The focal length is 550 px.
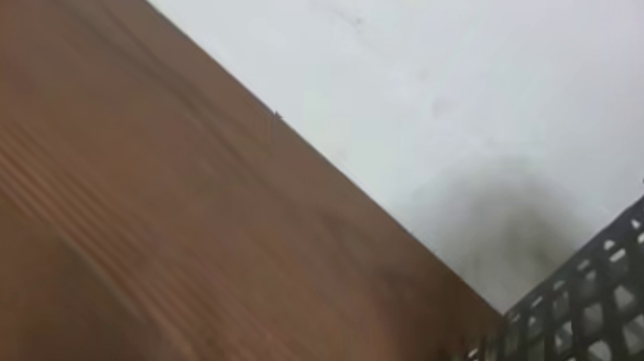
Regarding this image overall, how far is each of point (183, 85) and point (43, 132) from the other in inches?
7.58

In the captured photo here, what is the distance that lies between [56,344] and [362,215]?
0.384 m

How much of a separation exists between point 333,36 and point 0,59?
1.096 ft

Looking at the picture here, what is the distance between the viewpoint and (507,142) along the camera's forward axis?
60.2cm

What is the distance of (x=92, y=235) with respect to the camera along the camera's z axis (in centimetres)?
38.0

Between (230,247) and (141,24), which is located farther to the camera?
(141,24)

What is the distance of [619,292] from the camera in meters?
0.346

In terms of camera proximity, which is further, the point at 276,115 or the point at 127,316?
the point at 276,115

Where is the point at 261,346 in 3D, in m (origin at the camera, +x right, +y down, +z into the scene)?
(-0.047, 0.126, 0.408)

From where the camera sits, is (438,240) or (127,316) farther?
(438,240)

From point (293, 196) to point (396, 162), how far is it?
0.472 feet

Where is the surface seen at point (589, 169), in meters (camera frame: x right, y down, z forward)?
(0.274, -0.011, 0.588)

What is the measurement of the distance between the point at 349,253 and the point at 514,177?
203 mm

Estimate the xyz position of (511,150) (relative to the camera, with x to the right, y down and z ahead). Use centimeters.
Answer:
(20.0, -3.1, 60.5)

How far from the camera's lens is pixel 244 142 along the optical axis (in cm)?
58.1

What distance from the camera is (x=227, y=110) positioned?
1.979 feet

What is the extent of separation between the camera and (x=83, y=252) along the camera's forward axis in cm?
36.6

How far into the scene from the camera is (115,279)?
1.209ft

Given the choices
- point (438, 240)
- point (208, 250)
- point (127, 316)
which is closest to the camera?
point (127, 316)

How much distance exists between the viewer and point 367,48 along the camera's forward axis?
608 mm

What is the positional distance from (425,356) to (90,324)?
0.321m

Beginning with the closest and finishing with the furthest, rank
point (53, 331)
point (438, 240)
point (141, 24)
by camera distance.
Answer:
point (53, 331) → point (141, 24) → point (438, 240)

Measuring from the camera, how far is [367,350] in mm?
481
